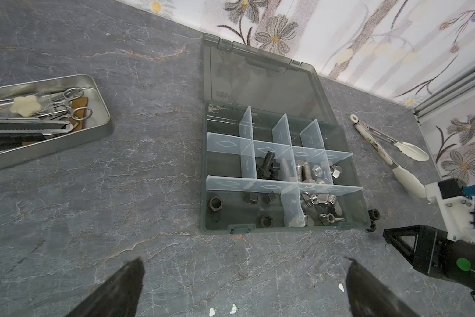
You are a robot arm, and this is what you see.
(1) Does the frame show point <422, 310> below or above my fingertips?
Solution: below
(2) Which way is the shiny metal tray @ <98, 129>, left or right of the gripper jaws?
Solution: left
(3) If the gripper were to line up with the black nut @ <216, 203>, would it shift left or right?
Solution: left
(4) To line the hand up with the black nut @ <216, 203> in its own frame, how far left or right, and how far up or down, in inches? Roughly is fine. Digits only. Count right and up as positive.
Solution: (-2, -5)
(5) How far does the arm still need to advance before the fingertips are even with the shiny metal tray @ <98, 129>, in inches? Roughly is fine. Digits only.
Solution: 8
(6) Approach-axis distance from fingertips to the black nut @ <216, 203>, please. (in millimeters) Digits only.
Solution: 190
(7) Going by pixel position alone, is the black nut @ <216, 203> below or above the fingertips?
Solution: above
